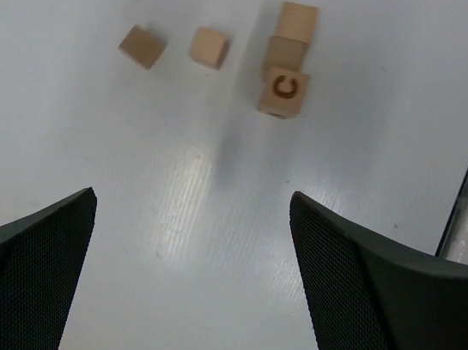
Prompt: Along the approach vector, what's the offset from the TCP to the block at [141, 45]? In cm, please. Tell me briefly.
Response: The block at [141, 45]: 21.9 centimeters.

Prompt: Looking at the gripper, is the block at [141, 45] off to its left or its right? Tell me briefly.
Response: Confirmed: left.

